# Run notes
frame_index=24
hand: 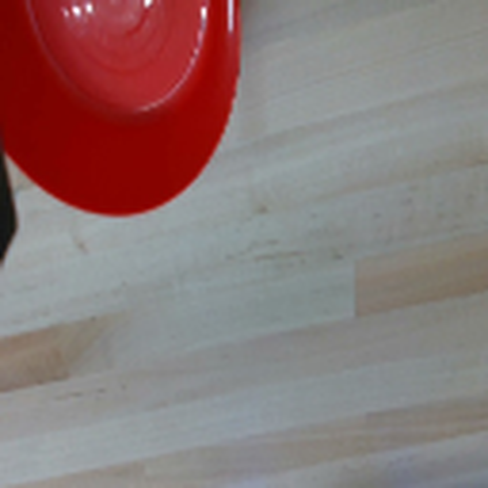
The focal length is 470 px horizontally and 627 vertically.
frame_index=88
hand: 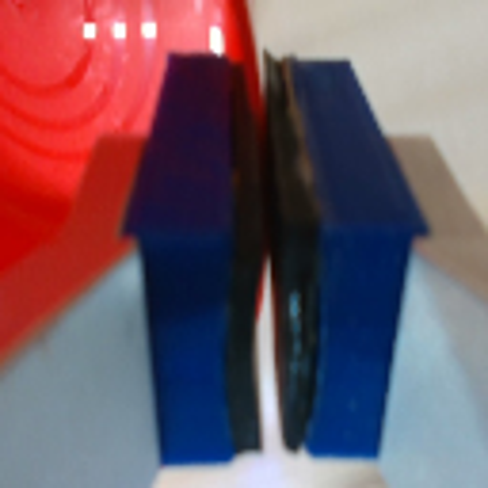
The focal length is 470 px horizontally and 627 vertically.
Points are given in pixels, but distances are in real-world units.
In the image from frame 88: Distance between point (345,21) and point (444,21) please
approximately 3.5cm
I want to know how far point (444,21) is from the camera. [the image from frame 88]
approximately 16.5cm
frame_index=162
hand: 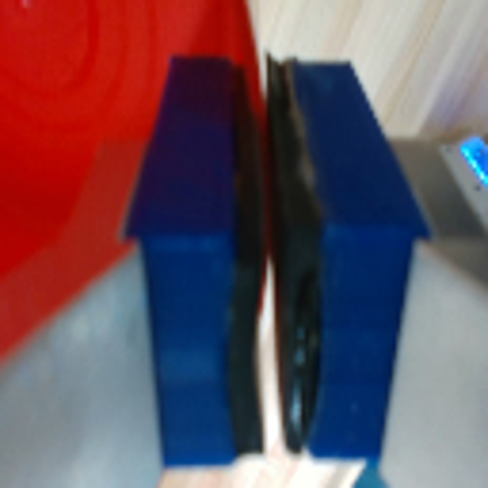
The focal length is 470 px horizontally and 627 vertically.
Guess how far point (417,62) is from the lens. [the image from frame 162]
approximately 59.4cm
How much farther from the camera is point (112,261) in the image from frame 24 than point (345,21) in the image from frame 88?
13.2cm
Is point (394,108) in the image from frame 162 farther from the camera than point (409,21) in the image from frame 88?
yes
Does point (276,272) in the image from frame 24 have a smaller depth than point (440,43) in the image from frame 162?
yes
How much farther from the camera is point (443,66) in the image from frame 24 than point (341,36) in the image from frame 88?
8.8cm
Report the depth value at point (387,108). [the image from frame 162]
approximately 61.8cm
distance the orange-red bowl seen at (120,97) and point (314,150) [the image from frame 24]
approximately 10.8cm
